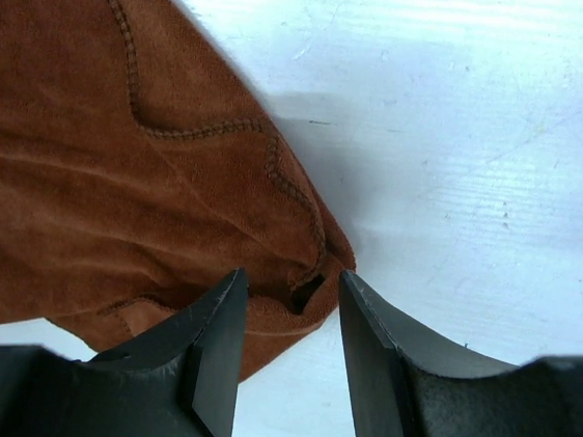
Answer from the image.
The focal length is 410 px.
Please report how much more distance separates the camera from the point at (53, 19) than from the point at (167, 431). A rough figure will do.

My estimate is 14 centimeters.

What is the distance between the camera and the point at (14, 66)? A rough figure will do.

I'd estimate 22 centimeters.

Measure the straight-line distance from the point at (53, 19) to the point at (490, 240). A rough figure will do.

Around 24 centimeters.

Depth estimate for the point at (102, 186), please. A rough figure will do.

23 centimeters or so.

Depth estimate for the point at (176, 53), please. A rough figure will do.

Maybe 19 centimeters.

